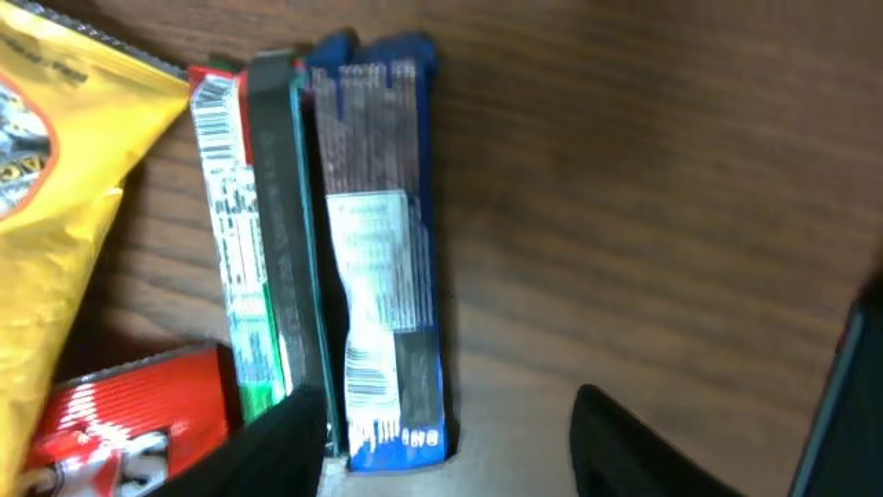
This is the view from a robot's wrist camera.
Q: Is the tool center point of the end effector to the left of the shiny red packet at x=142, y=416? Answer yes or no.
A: no
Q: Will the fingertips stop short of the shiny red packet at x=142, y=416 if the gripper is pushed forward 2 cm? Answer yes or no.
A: yes
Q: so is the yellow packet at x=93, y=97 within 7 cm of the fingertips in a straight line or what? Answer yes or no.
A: no
